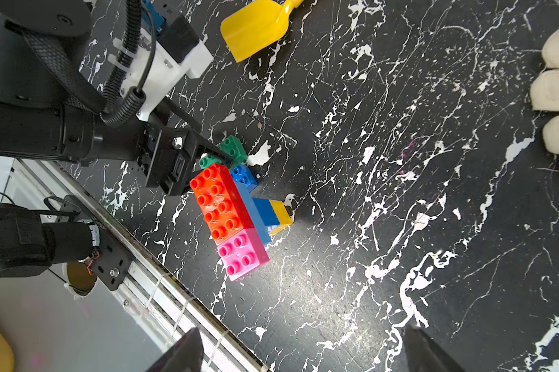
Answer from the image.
**When the gripper slides sideways to push the yellow toy shovel located at (262,26), which side of the gripper leads, left or right, from the camera's view?**
Left.

**If someone said the camera shows the pink brick located at (242,256) on the gripper's right, would you agree or disagree?**
Disagree.

